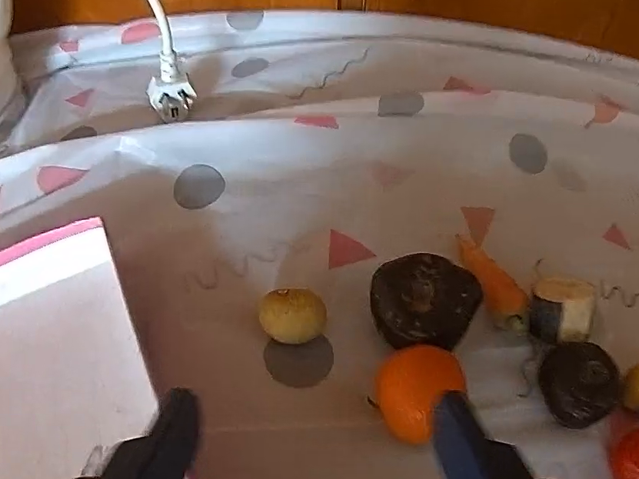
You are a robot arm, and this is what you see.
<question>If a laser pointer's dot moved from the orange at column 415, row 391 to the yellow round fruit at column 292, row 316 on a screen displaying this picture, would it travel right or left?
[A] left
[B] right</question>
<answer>[A] left</answer>
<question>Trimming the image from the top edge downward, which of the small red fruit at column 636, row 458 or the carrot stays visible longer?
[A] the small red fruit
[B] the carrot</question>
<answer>[A] the small red fruit</answer>
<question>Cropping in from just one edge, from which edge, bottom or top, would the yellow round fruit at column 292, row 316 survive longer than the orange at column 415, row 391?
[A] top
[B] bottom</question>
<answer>[B] bottom</answer>
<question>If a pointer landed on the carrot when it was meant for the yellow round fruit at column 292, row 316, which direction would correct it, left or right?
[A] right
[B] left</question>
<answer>[B] left</answer>
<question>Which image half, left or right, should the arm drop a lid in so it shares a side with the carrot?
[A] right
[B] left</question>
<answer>[A] right</answer>
